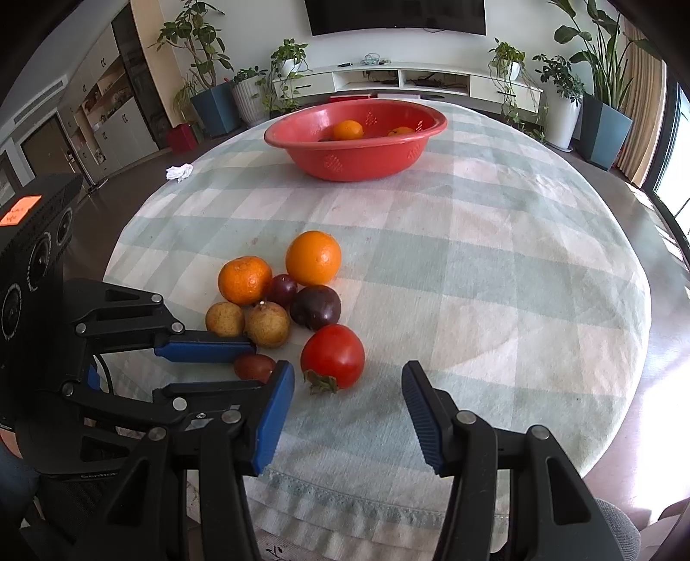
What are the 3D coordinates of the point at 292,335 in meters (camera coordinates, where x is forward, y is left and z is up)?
(0.159, 0.033, -0.022)

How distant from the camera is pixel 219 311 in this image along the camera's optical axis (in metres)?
0.15

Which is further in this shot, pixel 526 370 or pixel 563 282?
pixel 563 282

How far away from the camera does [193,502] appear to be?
0.10 metres

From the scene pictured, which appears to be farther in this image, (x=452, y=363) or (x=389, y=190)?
(x=389, y=190)

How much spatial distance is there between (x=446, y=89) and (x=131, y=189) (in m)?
3.12

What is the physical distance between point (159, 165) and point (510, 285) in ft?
10.78

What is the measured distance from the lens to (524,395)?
115 mm

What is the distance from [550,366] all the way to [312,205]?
231 millimetres

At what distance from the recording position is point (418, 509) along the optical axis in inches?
3.53

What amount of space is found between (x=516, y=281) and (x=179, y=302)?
0.26m

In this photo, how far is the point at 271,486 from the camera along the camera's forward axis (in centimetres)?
10.4

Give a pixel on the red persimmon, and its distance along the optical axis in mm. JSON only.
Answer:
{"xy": [333, 361], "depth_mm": 121}

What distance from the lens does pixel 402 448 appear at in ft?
0.37

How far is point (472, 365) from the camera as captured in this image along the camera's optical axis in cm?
13.1

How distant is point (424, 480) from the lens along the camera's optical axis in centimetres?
10.0

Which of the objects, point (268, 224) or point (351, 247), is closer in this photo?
point (351, 247)

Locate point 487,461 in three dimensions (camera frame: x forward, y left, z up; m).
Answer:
(0.055, -0.039, -0.044)
